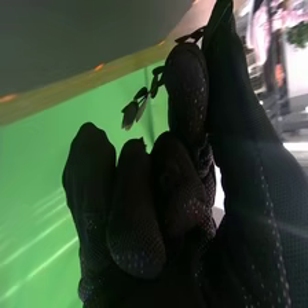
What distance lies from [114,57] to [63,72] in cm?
9.6

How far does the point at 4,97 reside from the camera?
0.786 ft

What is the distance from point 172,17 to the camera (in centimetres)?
29.6

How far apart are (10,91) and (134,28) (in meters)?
0.199

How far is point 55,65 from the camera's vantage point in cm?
23.8

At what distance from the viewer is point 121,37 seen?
27.0 cm

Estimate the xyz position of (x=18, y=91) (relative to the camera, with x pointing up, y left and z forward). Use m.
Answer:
(0.056, 0.220, 0.247)

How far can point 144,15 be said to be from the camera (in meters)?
0.247

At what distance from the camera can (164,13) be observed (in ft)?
0.878

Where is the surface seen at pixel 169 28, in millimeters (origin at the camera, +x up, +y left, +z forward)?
(150, -30, 331)

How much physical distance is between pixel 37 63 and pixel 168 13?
208mm

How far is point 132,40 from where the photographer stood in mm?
296

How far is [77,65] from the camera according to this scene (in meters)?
0.269

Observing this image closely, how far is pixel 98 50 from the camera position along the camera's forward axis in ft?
0.863

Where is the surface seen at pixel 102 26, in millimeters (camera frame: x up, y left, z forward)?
(100, 75, 218)
